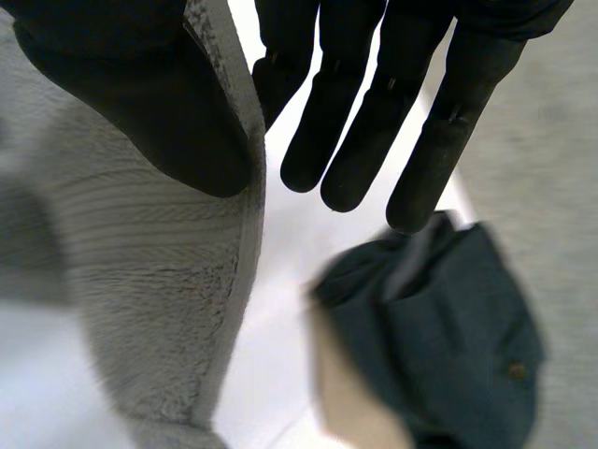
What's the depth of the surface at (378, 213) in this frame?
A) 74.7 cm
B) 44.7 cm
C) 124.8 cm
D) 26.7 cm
B) 44.7 cm
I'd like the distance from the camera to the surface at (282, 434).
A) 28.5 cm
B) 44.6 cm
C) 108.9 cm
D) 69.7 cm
A) 28.5 cm
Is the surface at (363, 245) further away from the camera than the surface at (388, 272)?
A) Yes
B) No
A) Yes
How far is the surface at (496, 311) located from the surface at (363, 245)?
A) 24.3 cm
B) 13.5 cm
B) 13.5 cm
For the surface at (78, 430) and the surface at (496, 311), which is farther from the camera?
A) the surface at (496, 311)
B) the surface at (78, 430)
A) the surface at (496, 311)
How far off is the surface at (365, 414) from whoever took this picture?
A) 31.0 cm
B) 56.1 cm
A) 31.0 cm
